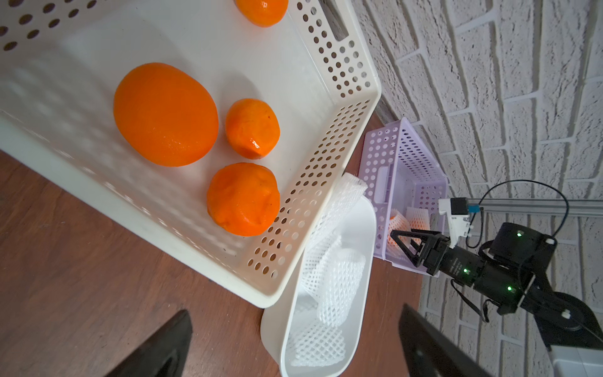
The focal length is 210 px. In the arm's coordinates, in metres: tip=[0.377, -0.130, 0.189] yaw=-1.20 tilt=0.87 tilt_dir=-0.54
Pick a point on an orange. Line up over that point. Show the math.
Orange: at (164, 106)
Spot straight below the gripper: (214, 266)
Error right in the picture ≈ -0.031 m
Error up in the picture ≈ 0.114 m
Picture right, in the arm's axes = (cos(yaw), sin(yaw)) = (cos(-1.20), sin(-1.20)) = (0.362, -0.932)
Picture up, in the arm's axes = (-sin(yaw), cos(yaw)) = (0.932, 0.362)
Move = error right × picture right + error up × picture up = -0.031 × (0.362, -0.932) + 0.114 × (0.932, 0.362) = (0.095, 0.070) m
Target = tip + move = (0.377, -0.130) + (0.095, 0.070) = (0.472, -0.060) m
Distance to move = √(0.095² + 0.070²) = 0.118 m
Lined up before moving (within 0.02 m)? 0.118 ≥ 0.02, so no
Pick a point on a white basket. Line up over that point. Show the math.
White basket: at (63, 69)
Spot straight below the gripper: (214, 266)
Error right in the picture ≈ -0.087 m
Error up in the picture ≈ 0.143 m
Picture right, in the arm's axes = (cos(yaw), sin(yaw)) = (cos(-1.20), sin(-1.20)) = (0.362, -0.932)
Picture up, in the arm's axes = (-sin(yaw), cos(yaw)) = (0.932, 0.362)
Move = error right × picture right + error up × picture up = -0.087 × (0.362, -0.932) + 0.143 × (0.932, 0.362) = (0.102, 0.133) m
Target = tip + move = (0.377, -0.130) + (0.102, 0.133) = (0.479, 0.003) m
Distance to move = √(0.102² + 0.133²) = 0.168 m
Lined up before moving (within 0.02 m)? 0.168 ≥ 0.02, so no
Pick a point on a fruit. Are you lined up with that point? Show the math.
Fruit: at (252, 123)
Spot straight below the gripper: (214, 266)
Error right in the picture ≈ 0.050 m
Error up in the picture ≈ 0.121 m
Picture right, in the arm's axes = (cos(yaw), sin(yaw)) = (cos(-1.20), sin(-1.20)) = (0.362, -0.932)
Picture up, in the arm's axes = (-sin(yaw), cos(yaw)) = (0.932, 0.362)
Move = error right × picture right + error up × picture up = 0.050 × (0.362, -0.932) + 0.121 × (0.932, 0.362) = (0.131, -0.003) m
Target = tip + move = (0.377, -0.130) + (0.131, -0.003) = (0.508, -0.133) m
Distance to move = √(0.131² + (-0.003)²) = 0.131 m
Lined up (within 0.02 m)? 0.131 ≥ 0.02, so no
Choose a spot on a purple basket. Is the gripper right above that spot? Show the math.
Purple basket: at (392, 157)
Spot straight below the gripper: (214, 266)
Error right in the picture ≈ 0.322 m
Error up in the picture ≈ 0.116 m
Picture right, in the arm's axes = (cos(yaw), sin(yaw)) = (cos(-1.20), sin(-1.20)) = (0.362, -0.932)
Picture up, in the arm's axes = (-sin(yaw), cos(yaw)) = (0.932, 0.362)
Move = error right × picture right + error up × picture up = 0.322 × (0.362, -0.932) + 0.116 × (0.932, 0.362) = (0.225, -0.258) m
Target = tip + move = (0.377, -0.130) + (0.225, -0.258) = (0.602, -0.388) m
Distance to move = √(0.225² + (-0.258)²) = 0.342 m
Lined up (within 0.02 m)? 0.342 ≥ 0.02, so no
